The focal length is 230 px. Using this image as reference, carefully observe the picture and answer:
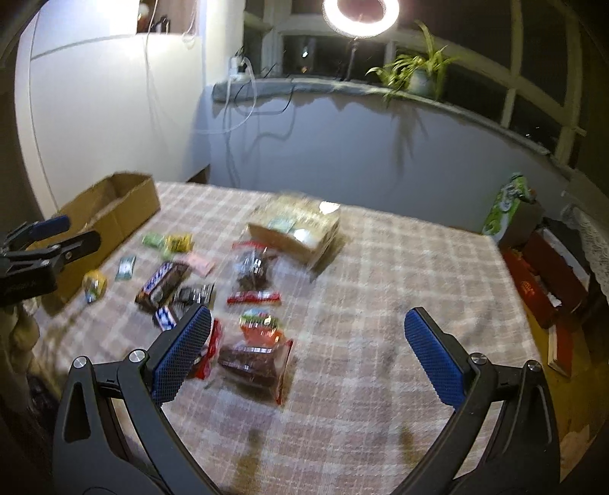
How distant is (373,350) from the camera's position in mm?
194

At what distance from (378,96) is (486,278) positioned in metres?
0.592

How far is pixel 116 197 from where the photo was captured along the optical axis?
1.256 feet

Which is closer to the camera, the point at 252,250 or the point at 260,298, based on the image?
the point at 260,298

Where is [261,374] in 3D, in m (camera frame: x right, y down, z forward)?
(-0.032, 0.097, 0.148)

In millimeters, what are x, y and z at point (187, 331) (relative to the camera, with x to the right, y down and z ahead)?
(-47, 36, 81)

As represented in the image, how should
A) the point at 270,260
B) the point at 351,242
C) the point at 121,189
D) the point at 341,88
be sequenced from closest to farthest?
the point at 270,260, the point at 351,242, the point at 121,189, the point at 341,88

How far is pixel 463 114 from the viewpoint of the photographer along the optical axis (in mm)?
544

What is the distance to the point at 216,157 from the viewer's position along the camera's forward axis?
2.731 ft

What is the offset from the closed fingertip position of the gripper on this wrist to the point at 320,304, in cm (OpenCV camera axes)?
(1.4, 3.0, 11.0)

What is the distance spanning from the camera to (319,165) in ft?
2.546

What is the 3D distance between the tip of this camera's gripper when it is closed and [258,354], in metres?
0.069

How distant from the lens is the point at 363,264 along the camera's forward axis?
11.29 inches

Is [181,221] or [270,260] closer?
[270,260]

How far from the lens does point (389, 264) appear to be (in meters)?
0.287

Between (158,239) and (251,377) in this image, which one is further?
(158,239)

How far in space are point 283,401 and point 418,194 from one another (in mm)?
788

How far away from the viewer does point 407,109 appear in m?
0.594

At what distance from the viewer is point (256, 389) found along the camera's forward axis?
0.163 meters

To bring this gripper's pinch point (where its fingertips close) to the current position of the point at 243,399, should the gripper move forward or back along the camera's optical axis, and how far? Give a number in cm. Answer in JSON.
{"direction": "forward", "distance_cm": 2.5}

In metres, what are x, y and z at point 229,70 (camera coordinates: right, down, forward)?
(-0.315, -0.704, 0.746)

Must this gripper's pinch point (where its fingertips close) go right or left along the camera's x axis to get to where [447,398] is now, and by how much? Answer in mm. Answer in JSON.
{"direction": "right", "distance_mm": 50}

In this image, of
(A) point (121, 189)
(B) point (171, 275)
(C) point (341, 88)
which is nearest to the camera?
(B) point (171, 275)

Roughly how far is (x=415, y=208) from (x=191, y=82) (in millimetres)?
908

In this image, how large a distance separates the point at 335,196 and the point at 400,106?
39.6 centimetres

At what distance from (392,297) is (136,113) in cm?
68.7

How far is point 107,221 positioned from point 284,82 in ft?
2.078
